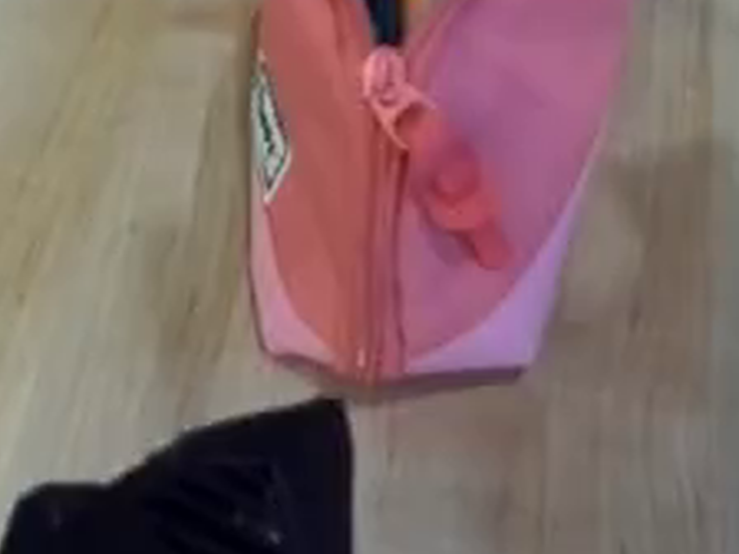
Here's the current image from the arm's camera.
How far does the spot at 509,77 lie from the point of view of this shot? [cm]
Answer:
29.5cm
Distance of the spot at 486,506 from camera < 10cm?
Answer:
no
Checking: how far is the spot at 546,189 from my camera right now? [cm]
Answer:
31.5cm
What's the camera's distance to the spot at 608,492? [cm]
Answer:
32.0cm
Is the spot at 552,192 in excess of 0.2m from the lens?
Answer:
yes
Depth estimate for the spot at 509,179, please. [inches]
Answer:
11.7in
